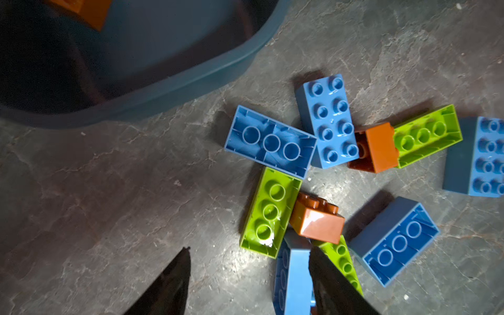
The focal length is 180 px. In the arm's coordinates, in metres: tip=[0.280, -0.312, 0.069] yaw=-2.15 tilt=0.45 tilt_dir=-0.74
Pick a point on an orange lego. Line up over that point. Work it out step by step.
Orange lego: at (317, 222)
Going straight down, the gripper lands at: (243, 221)
Gap right in the picture ~ 0.052 m
Gap up in the picture ~ 0.006 m
Picture right, in the arm's axes = (cos(yaw), sin(yaw)) = (cos(-2.15), sin(-2.15)) = (-0.547, -0.837)
Picture up, in the arm's axes = (-sin(yaw), cos(yaw)) = (0.837, -0.547)
Move = gap right * picture right + gap up * picture up = 0.052 * (-0.547, -0.837) + 0.006 * (0.837, -0.547) = (-0.023, -0.047) m
Goal = tip + move = (0.280, -0.312) + (-0.023, -0.047) = (0.257, -0.359) m
Length of the move = sqrt((-0.023)**2 + (-0.047)**2) = 0.052 m
Lined up before moving (within 0.02 m)? 0.052 >= 0.02, so no
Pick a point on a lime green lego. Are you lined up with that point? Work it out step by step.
Lime green lego: at (273, 201)
Going straight down, the gripper lands at: (243, 221)
Gap right in the picture ~ 0.025 m
Gap up in the picture ~ 0.015 m
Picture right, in the arm's axes = (cos(yaw), sin(yaw)) = (cos(-2.15), sin(-2.15)) = (-0.547, -0.837)
Picture up, in the arm's axes = (-sin(yaw), cos(yaw)) = (0.837, -0.547)
Move = gap right * picture right + gap up * picture up = 0.025 * (-0.547, -0.837) + 0.015 * (0.837, -0.547) = (-0.001, -0.029) m
Goal = tip + move = (0.280, -0.312) + (-0.001, -0.029) = (0.279, -0.341) m
Length of the move = sqrt((-0.001)**2 + (-0.029)**2) = 0.029 m
Lined up (within 0.02 m)? 0.029 >= 0.02, so no
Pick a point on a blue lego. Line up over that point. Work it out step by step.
Blue lego: at (401, 232)
Going straight down, the gripper lands at: (243, 221)
Gap right in the picture ~ 0.133 m
Gap up in the picture ~ -0.010 m
Picture right, in the arm's axes = (cos(yaw), sin(yaw)) = (cos(-2.15), sin(-2.15)) = (-0.547, -0.837)
Picture up, in the arm's axes = (-sin(yaw), cos(yaw)) = (0.837, -0.547)
Move = gap right * picture right + gap up * picture up = 0.133 * (-0.547, -0.837) + (-0.010) * (0.837, -0.547) = (-0.081, -0.106) m
Goal = tip + move = (0.280, -0.312) + (-0.081, -0.106) = (0.199, -0.418) m
Length of the move = sqrt((-0.081)**2 + (-0.106)**2) = 0.133 m
Lined up before moving (within 0.02 m)? 0.133 >= 0.02, so no
